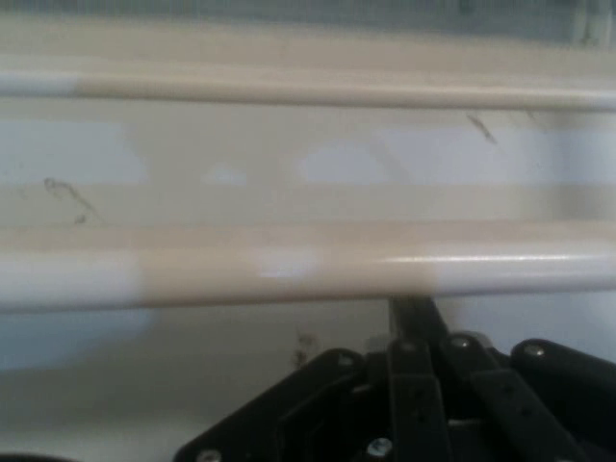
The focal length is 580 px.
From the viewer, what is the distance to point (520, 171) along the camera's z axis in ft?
1.034

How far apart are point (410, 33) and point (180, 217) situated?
0.594 feet

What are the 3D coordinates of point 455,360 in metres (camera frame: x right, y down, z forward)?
(0.032, 0.029, 0.129)

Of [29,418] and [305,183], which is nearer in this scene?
[29,418]

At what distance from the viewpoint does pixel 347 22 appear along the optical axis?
0.345 m

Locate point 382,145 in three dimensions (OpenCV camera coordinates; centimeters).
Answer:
(3.9, -4.5, 30.9)

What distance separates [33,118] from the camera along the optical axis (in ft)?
0.929

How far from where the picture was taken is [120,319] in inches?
9.70

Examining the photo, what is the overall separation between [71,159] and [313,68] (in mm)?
135

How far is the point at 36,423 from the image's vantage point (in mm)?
224

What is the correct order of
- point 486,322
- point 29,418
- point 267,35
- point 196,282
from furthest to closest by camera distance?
point 267,35
point 486,322
point 29,418
point 196,282

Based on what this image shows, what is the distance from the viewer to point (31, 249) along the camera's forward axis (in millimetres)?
126

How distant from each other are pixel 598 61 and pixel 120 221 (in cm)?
29.8

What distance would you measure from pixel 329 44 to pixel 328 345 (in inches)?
6.93

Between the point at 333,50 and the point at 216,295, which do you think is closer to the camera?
the point at 216,295

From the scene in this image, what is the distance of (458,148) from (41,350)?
0.736 feet

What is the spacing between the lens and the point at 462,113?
1.076ft

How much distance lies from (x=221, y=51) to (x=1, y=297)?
0.227 m

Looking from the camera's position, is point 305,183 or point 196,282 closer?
point 196,282

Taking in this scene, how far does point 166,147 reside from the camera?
288 mm

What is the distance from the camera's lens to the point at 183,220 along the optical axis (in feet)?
0.889

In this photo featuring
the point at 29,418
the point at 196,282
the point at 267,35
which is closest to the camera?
the point at 196,282

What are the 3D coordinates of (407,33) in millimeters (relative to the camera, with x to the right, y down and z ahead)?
(59, -117, 348)
